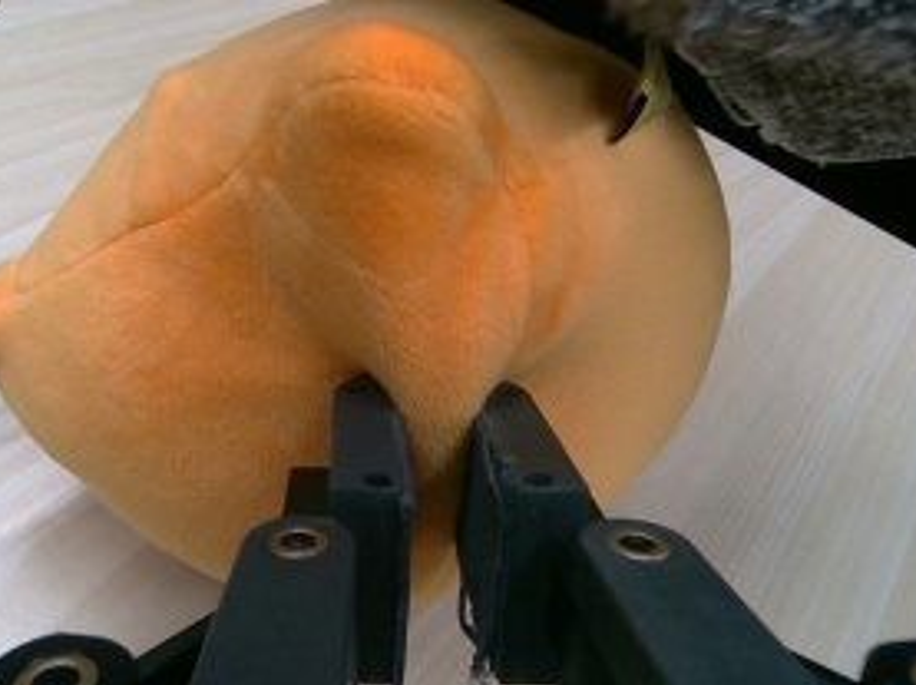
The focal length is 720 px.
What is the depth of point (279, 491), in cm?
10.4
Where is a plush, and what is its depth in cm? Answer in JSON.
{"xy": [372, 203], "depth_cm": 8.7}
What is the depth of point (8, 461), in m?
0.17
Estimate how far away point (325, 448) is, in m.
0.10
